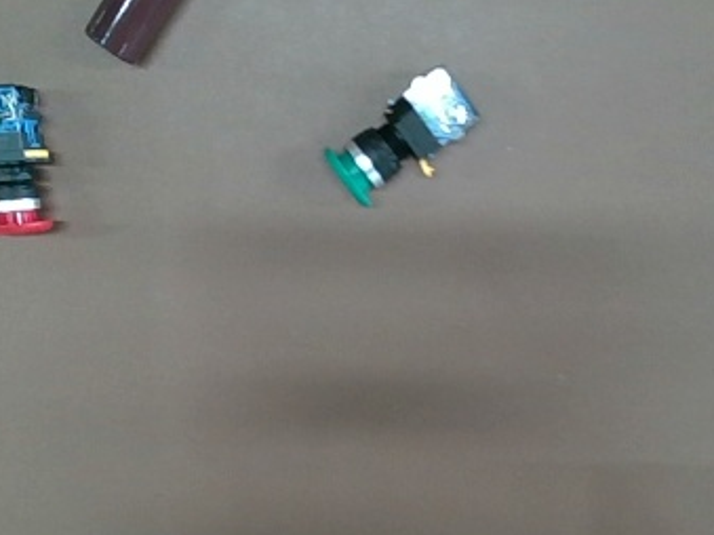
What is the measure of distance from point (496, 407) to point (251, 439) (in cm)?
14.7

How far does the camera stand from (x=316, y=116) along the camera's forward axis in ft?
1.475

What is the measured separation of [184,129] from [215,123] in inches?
0.71

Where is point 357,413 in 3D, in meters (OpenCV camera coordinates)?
(0.000, 0.087, 0.481)

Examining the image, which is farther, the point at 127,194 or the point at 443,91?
the point at 127,194

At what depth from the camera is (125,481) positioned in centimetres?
49.4

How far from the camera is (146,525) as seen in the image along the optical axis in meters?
0.499

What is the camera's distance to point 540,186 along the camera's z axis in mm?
453

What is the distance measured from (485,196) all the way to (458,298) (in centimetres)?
5.9

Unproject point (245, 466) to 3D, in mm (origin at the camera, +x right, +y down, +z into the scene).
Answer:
(-68, 121, 490)

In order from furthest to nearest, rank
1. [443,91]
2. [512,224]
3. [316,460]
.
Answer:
1. [316,460]
2. [512,224]
3. [443,91]

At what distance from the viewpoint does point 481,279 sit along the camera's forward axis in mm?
464

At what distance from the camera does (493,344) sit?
47.1 centimetres

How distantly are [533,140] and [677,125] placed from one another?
0.078 m

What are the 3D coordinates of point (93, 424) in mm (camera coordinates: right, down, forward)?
(-159, 95, 487)

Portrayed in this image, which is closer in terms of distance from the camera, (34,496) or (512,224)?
(512,224)

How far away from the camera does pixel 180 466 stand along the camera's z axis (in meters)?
0.491

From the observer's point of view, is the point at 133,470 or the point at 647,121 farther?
the point at 133,470

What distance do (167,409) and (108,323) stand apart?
62 mm

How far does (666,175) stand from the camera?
45.1cm

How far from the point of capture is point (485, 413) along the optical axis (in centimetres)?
47.9

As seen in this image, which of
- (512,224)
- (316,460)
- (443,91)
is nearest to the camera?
(443,91)

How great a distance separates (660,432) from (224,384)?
10.28 inches
